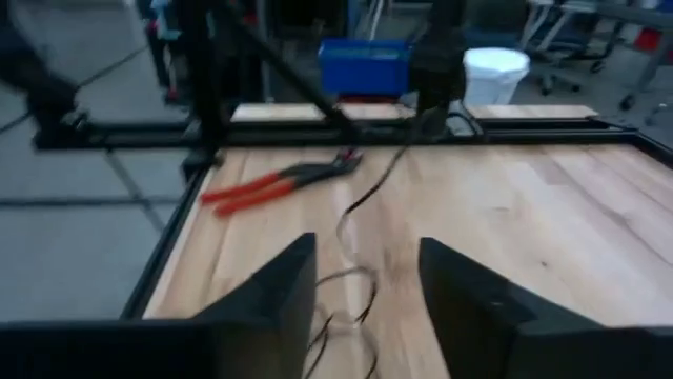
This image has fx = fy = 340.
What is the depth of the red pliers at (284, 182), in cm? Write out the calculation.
Physical size ≈ 20.9 cm
Edge pixels: (223, 202), (361, 158)
Apparent size = √((361 − 223)² + (202 − 158)²) = 145 px
Depth = focal length × physical size / apparent size = 340 × 20.9 / 145 = 49.0 cm
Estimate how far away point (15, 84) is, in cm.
46.2
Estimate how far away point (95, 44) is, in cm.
369.5
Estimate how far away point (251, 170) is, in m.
0.50
